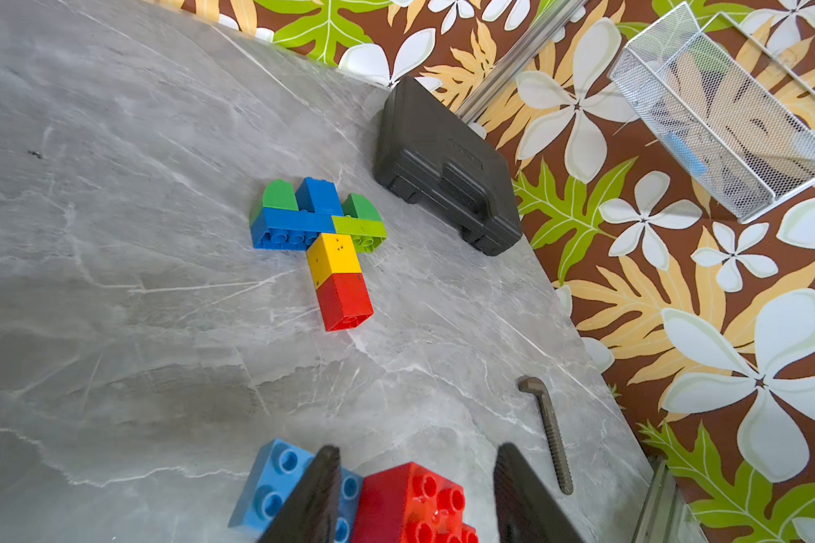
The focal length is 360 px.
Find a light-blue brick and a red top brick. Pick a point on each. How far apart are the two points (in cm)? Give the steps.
Light-blue brick: at (273, 480), depth ≈ 15.2 cm
Red top brick: at (414, 513), depth ≈ 14.5 cm
Offset across the image ≈ 6.0 cm
Depth offset = 15.2 - 14.5 = 0.7 cm
Straight-line distance = sqrt(offset across the image^2 + depth offset^2) = sqrt(6.0^2 + 0.7^2) = 6.0 cm
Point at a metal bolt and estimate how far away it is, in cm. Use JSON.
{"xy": [551, 429], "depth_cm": 44.4}
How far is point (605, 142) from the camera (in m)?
0.65
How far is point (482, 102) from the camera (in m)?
0.78
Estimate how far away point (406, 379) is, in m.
0.35
